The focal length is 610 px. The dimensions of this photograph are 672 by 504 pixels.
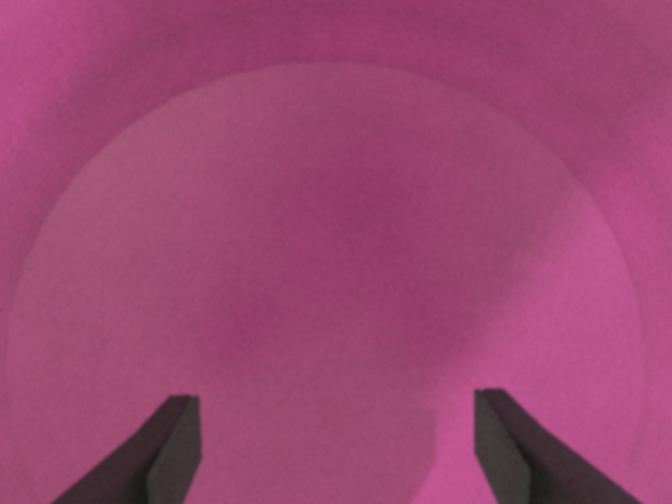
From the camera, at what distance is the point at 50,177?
0.418 feet

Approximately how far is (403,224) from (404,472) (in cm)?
5.8

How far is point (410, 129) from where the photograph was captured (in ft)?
0.418

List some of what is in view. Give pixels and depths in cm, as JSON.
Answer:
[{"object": "plate", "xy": [329, 201], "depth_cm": 13.0}]

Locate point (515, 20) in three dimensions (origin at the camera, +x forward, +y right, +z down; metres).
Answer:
(0.118, 0.036, -0.046)

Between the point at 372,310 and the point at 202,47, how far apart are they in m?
0.066

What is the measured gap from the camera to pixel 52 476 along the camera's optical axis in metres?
0.142

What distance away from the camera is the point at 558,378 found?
139 millimetres

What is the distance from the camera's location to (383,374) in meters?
0.138

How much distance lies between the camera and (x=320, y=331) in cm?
13.6

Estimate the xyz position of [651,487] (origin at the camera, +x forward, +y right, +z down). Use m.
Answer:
(0.142, 0.072, 0.053)

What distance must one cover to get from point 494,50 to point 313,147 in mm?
42

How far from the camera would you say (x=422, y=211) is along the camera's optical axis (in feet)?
0.430

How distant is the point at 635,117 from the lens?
0.402 ft
